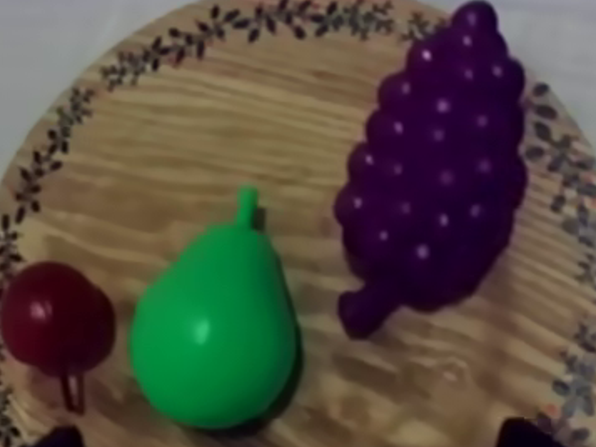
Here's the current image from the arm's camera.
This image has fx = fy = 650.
I'm curious how wide the green pear at (214, 326) is. (Unit: mm) Digits only.
67
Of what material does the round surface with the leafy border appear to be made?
It appears to be made of wood, as a grain pattern is visible.
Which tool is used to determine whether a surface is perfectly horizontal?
A spirit level
How long would a straight line from the round wooden board at (142, 140) to the small red fruit at (55, 317) be? (Unit: mm) Digits only.
109
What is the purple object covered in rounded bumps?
It appears to be an imitation bunch of grapes.
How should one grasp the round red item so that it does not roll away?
It should be grasped gently on opposite sides of its round body, with the grip centred before closing.
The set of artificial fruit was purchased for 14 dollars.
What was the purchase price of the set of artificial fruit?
14 dollars
